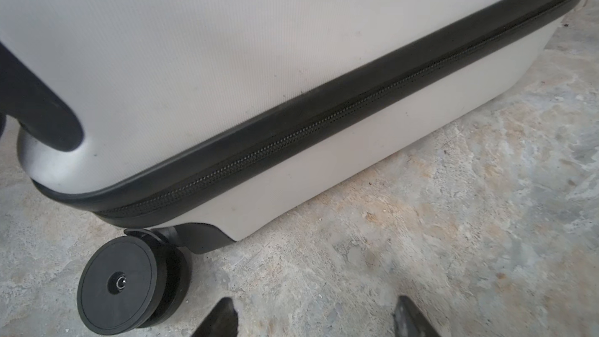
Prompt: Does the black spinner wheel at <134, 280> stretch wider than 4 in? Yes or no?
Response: No

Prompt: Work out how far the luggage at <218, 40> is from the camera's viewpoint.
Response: Looks like 9.6 cm.

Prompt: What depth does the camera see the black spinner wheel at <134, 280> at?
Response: About 19.1 cm.

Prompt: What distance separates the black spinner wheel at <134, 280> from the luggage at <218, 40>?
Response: It comes to 17.3 cm.

